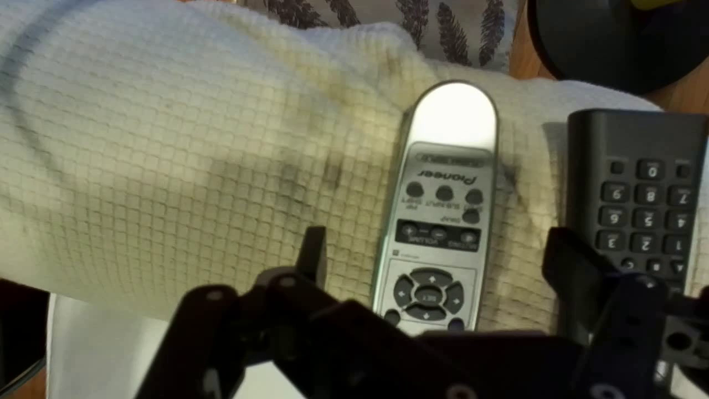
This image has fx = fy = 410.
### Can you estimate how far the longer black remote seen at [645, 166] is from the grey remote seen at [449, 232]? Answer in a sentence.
Taking depth into account, the grey remote seen at [449, 232] and the longer black remote seen at [645, 166] are 8.2cm apart.

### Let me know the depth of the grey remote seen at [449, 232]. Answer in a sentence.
The grey remote seen at [449, 232] sits 16.9cm from the camera.

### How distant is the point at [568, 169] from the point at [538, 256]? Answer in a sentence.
As the crow flies, the point at [538, 256] to the point at [568, 169] is 4.1cm.

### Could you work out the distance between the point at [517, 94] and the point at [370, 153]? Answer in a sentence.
Measured in 3D, the distance from the point at [517, 94] to the point at [370, 153] is 8.9cm.

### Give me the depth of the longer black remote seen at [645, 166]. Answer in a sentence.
The camera is separated from the longer black remote seen at [645, 166] by 16.4cm.

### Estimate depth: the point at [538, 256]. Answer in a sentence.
From the viewpoint of this photo, the point at [538, 256] is 18.4cm away.

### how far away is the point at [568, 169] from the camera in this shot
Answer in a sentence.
The point at [568, 169] has a depth from the camera of 18.3cm.

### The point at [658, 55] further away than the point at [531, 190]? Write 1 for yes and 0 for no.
1

